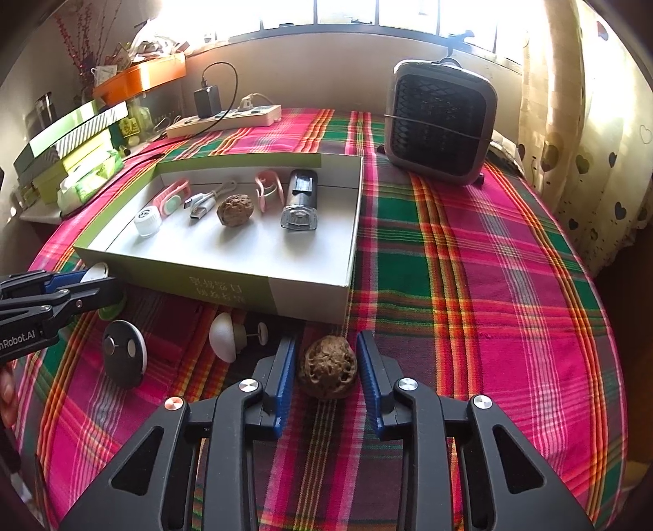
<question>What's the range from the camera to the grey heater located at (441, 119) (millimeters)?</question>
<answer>195 mm.</answer>
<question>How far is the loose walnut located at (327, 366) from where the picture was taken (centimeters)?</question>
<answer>10.0 cm.</answer>
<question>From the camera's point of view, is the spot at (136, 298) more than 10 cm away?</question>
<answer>Yep.</answer>
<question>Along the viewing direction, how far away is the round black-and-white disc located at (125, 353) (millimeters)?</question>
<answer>102 mm.</answer>
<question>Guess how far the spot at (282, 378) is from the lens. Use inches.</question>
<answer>3.4 in.</answer>
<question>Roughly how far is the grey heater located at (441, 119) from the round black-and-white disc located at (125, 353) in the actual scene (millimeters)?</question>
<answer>315 mm.</answer>
